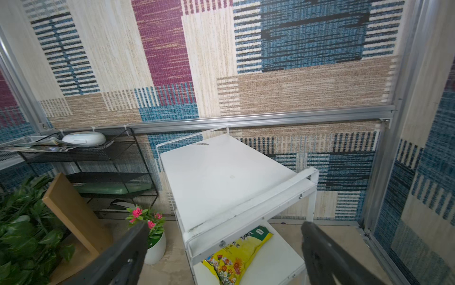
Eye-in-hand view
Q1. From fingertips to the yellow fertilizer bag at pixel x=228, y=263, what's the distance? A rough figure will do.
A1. 271 mm

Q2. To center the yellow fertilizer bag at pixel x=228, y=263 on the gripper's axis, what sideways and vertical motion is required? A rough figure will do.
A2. right: 5 mm / down: 246 mm

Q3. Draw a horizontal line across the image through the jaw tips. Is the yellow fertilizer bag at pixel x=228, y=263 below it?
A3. yes

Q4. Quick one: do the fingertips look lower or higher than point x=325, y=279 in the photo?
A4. higher

